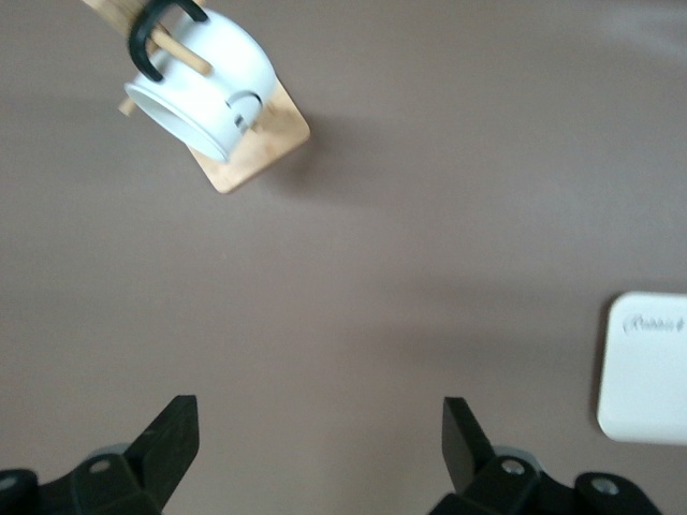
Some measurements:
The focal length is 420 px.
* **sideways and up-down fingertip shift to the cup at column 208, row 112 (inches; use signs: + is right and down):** -3.7, -6.4
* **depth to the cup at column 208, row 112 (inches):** 12.4
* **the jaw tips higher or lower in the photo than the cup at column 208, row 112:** lower
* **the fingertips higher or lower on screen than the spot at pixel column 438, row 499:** higher
